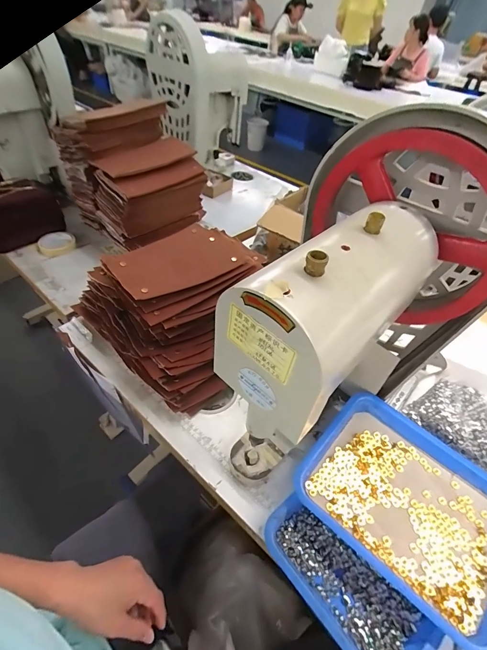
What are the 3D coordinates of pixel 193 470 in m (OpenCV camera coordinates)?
(-0.081, 0.235, 0.515)

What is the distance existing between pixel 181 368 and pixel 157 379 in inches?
1.79

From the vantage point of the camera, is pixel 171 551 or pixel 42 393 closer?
pixel 171 551

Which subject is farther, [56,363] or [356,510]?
[56,363]

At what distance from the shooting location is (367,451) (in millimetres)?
512

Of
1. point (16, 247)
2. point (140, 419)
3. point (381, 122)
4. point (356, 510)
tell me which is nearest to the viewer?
point (381, 122)

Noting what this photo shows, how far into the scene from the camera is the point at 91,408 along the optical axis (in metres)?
1.307

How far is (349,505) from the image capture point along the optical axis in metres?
0.460

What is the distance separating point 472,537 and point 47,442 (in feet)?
4.411

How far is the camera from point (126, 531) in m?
0.615

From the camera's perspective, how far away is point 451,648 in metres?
0.385

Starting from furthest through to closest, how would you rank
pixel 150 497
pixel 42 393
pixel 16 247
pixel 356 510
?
pixel 42 393, pixel 16 247, pixel 150 497, pixel 356 510

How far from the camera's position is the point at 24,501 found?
3.606ft

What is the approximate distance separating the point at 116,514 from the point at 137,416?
0.667 feet

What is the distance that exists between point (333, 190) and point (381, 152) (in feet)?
0.235

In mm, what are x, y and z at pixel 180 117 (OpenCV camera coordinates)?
(-198, -652, 1006)

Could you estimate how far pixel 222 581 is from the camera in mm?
751

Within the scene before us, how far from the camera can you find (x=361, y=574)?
42.9cm

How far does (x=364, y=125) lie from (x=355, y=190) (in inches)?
4.28

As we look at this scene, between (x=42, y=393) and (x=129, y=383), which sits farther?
(x=42, y=393)

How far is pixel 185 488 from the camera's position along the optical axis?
654mm

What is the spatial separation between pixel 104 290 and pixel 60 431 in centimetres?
93.6

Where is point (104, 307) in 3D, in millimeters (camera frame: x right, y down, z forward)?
(-270, -35, 618)
